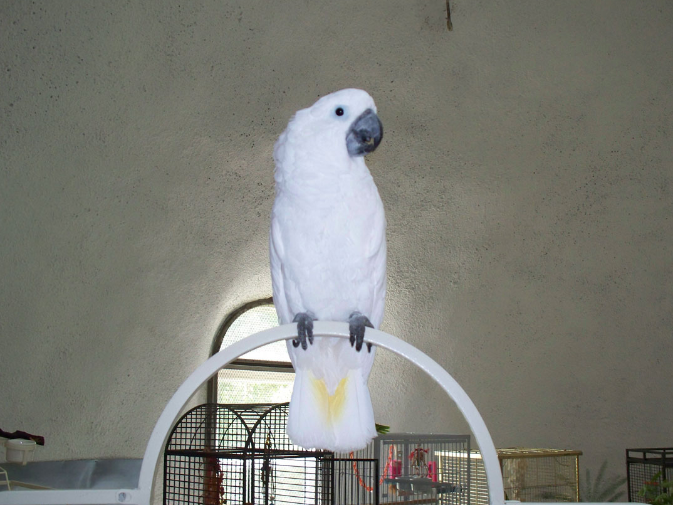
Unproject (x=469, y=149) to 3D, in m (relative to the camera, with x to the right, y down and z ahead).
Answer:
(0.99, -0.77, 4.49)

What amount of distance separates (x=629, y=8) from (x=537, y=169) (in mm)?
1323

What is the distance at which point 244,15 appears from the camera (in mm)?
3875

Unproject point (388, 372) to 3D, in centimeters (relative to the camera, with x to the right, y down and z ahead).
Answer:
(40, 91, 459)

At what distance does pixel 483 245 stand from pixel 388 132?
3.73 feet

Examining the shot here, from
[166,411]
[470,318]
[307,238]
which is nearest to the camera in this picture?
[166,411]

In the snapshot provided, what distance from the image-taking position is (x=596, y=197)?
459 centimetres

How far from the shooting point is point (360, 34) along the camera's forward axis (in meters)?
4.12

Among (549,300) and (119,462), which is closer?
(119,462)

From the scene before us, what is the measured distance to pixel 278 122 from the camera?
415 cm

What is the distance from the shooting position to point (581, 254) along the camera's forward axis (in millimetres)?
4630

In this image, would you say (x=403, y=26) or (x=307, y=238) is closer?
(x=307, y=238)

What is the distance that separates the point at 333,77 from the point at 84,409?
2.74m

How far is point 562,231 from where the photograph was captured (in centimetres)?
462

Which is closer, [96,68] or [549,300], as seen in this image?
[96,68]

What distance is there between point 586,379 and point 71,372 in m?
3.71

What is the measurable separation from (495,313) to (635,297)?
1087 millimetres

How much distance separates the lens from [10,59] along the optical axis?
11.3ft

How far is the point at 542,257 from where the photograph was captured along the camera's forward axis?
15.2 feet

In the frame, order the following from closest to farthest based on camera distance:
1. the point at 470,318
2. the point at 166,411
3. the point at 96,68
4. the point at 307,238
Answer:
the point at 166,411 → the point at 307,238 → the point at 96,68 → the point at 470,318

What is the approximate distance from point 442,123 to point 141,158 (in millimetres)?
2144

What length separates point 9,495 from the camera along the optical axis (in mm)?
988

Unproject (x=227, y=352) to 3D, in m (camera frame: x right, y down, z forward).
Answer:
(-0.20, 0.18, 1.09)
